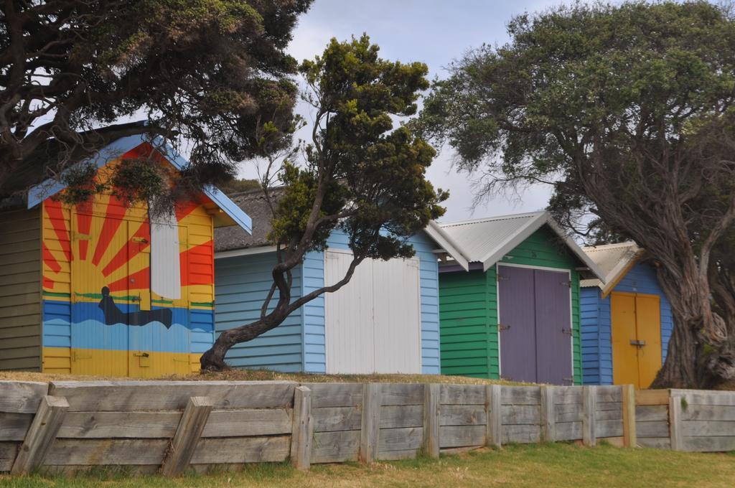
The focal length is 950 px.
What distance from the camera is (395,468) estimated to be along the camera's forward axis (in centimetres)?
1025

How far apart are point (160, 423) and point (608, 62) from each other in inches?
587

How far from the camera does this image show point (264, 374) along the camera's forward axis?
14078 mm

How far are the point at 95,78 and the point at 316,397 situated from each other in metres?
6.24

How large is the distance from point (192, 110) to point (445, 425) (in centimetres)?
593

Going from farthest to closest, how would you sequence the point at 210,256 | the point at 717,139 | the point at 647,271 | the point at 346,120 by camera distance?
the point at 647,271 → the point at 717,139 → the point at 210,256 → the point at 346,120

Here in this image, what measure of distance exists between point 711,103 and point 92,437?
16.3 meters

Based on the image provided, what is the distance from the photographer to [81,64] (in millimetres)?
12742

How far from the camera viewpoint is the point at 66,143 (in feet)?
43.1

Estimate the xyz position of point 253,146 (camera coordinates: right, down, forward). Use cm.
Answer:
(-169, -145, 1412)

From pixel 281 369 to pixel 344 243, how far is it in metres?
2.94

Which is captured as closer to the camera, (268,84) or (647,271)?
(268,84)

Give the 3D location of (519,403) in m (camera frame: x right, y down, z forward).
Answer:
(2.04, 2.15, 12.84)

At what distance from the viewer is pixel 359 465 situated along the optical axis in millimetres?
10109

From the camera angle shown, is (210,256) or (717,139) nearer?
(210,256)

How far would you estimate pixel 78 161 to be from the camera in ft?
43.0

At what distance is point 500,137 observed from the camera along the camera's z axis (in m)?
22.6

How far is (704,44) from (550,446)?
37.7 feet

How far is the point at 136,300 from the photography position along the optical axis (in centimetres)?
1545

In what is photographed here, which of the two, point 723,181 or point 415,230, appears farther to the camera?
point 723,181

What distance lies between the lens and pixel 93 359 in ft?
47.9

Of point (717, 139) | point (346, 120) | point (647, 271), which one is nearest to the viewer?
point (346, 120)

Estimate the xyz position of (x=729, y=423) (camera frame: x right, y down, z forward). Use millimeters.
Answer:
(6120, 3026, 16109)
